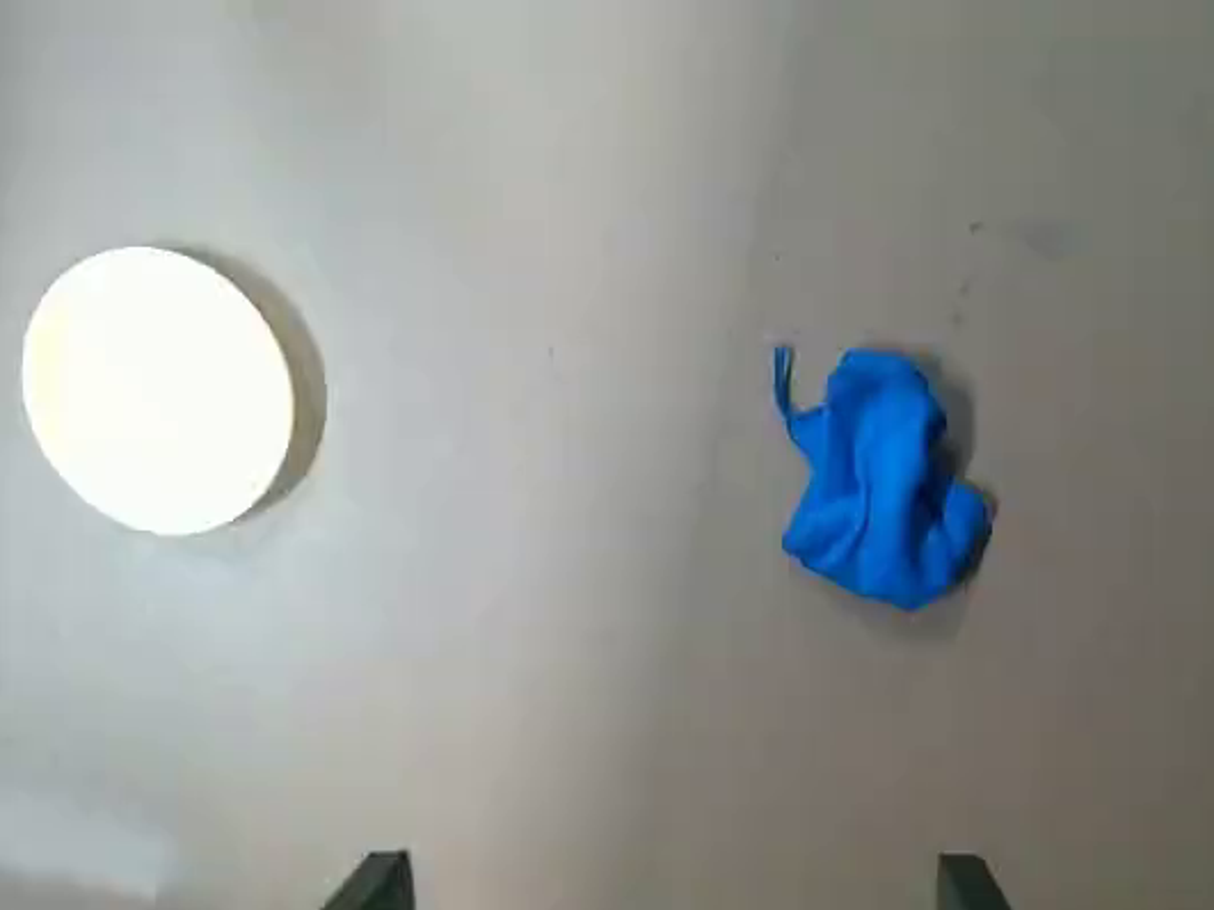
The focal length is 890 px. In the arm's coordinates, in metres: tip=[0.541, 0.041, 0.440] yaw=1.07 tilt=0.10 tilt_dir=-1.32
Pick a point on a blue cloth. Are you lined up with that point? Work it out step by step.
Blue cloth: at (883, 479)
Going straight down, the gripper lands at: (767, 514)
Gap right in the image ~ 0.072 m
Gap up in the image ~ 0.026 m
Image right, in the arm's axes = (cos(yaw), sin(yaw)) = (cos(1.07), sin(1.07)) = (0.480, 0.877)
Image up, in the arm's axes = (-sin(yaw), cos(yaw)) = (-0.877, 0.480)
Move = gap right * image right + gap up * image up = 0.072 * (0.480, 0.877) + 0.026 * (-0.877, 0.480) = (0.012, 0.076) m
Goal = tip + move = (0.541, 0.041) + (0.012, 0.076) = (0.553, 0.117) m
Length of the move = sqrt(0.012**2 + 0.076**2) = 0.077 m
Lined up (within 0.02 m)? 0.077 >= 0.02, so no
